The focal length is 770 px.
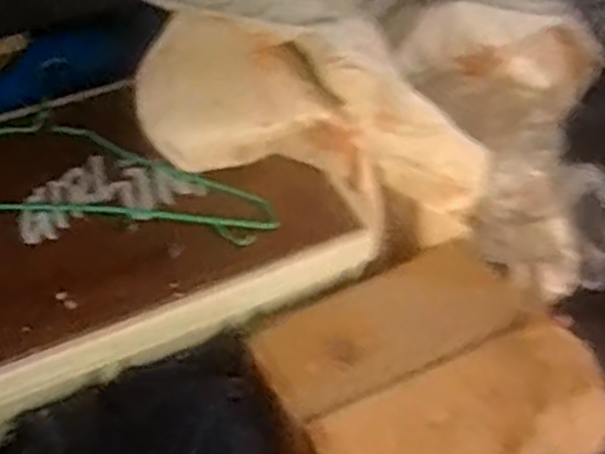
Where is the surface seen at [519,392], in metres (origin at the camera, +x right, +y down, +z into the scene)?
(0.191, 0.147, 0.726)

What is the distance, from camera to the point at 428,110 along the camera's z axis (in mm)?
747

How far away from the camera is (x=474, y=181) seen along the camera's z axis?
0.80 meters

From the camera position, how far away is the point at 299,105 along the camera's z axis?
0.70 meters

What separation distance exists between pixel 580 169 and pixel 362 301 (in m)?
0.30

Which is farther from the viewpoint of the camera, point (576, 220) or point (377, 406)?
point (576, 220)

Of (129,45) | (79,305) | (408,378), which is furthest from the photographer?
(129,45)

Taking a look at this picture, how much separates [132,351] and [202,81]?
0.24 metres

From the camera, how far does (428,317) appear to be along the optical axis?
756mm

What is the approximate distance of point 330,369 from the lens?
71.2 cm

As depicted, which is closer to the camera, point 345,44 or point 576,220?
point 345,44

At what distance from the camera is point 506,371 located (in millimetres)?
734

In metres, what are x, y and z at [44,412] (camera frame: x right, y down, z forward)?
(-0.232, 0.168, 0.679)

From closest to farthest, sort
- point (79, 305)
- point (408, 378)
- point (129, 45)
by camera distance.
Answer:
point (79, 305) < point (408, 378) < point (129, 45)

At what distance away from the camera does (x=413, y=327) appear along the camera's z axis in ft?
2.45

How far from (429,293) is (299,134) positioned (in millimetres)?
200

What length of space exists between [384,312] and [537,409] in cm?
15.4

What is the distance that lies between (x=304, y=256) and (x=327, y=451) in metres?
0.17

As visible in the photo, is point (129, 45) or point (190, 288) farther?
point (129, 45)

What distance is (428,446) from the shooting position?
679 mm

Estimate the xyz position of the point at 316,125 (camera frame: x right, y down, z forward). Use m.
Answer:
(0.012, -0.095, 0.729)

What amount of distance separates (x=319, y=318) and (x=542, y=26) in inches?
16.20

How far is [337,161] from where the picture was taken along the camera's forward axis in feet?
2.52
